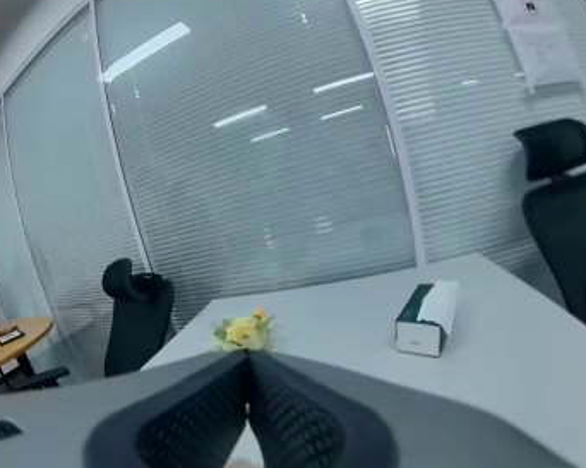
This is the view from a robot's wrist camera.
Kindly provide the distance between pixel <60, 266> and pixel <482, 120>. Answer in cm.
212.2cm.
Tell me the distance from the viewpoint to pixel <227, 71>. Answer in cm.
81.8cm.
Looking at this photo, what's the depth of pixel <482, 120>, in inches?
29.2in.
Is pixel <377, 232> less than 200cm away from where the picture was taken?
Yes.
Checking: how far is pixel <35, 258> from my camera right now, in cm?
119.9cm.
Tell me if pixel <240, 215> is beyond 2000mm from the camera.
No.
